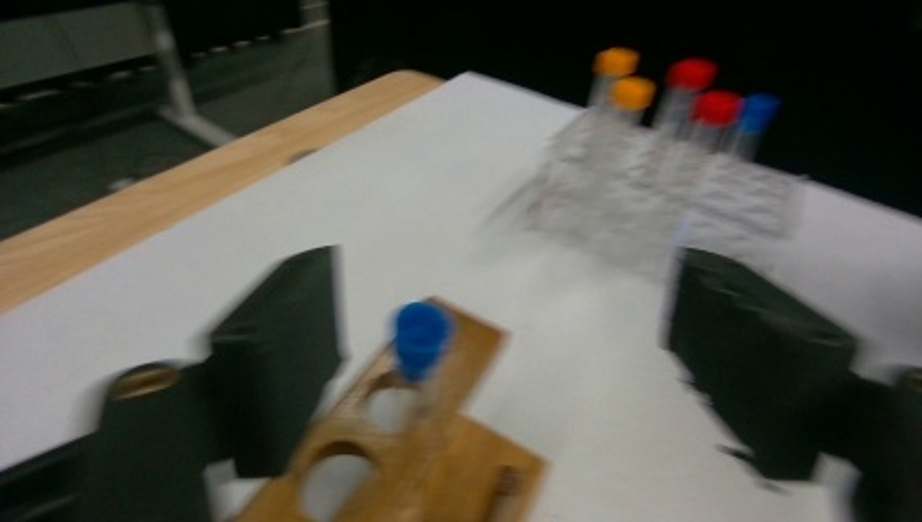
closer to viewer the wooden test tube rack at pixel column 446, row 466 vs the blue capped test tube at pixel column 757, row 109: the wooden test tube rack
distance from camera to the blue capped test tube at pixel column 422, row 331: 12.7 cm
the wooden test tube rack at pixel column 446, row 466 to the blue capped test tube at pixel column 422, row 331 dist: 10.7 cm
